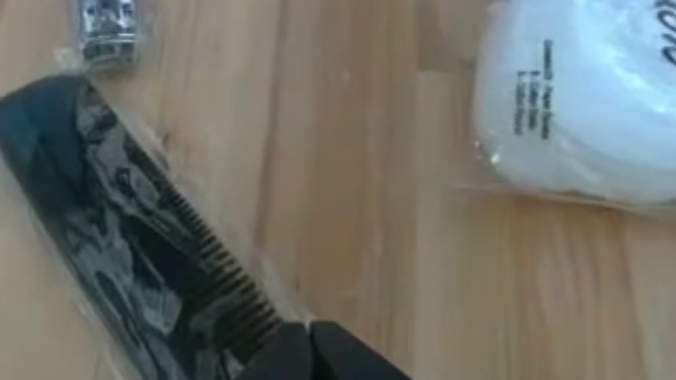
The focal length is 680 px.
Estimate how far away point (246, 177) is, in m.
0.16
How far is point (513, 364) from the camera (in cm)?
13.2
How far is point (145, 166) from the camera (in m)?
0.15
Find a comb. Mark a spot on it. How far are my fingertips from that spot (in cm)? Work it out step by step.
Where the fingertips would meet: at (317, 352), depth: about 11.0 cm
Comb: at (187, 311), depth: about 13.7 cm
Forward = object depth - fingertip depth = 13.7 - 11.0 = 2.7 cm
Right of the fingertips: about -2.3 cm
Down from the fingertips: about -0.3 cm
Distance = sqrt(forward^2 + right^2 + down^2) = sqrt(2.7^2 + (-2.3)^2 + (-0.3)^2) = 3.6 cm
